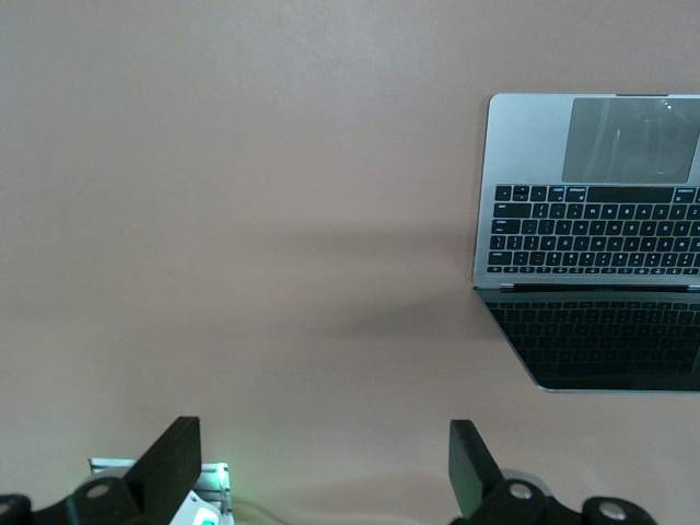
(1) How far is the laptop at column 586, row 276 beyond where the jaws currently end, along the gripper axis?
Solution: The laptop at column 586, row 276 is 0.324 metres ahead.
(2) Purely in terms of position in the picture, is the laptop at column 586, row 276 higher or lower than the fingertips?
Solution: The laptop at column 586, row 276 is higher in the picture.
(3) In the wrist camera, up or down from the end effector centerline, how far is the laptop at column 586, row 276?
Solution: Move 0.024 metres up.
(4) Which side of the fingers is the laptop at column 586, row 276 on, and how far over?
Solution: 0.278 metres right, approximately.
